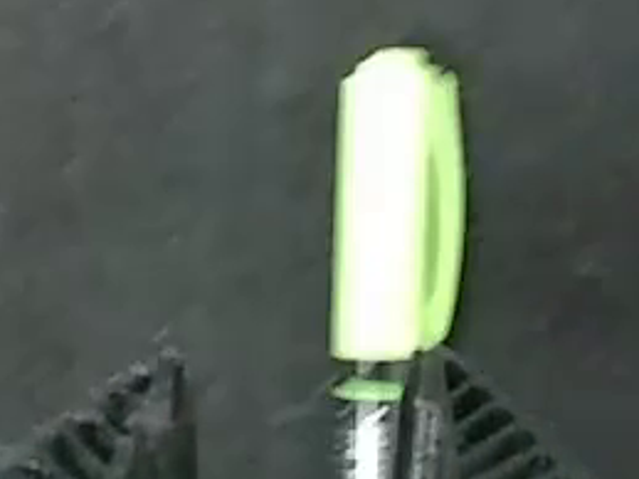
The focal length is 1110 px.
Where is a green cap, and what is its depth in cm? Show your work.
Position in the image: (395, 201)
Edge pixels: (333, 204), (464, 208)
Apparent size = √((464 - 333)² + (208 - 204)²) = 131 px
True size ≈ 1.9 cm
Distance from the camera = focal length · true size / apparent size = 1110 · 1.9 / 131 = 16.1 cm
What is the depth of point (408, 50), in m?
0.158
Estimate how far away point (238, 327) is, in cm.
16.1
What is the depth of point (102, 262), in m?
0.162
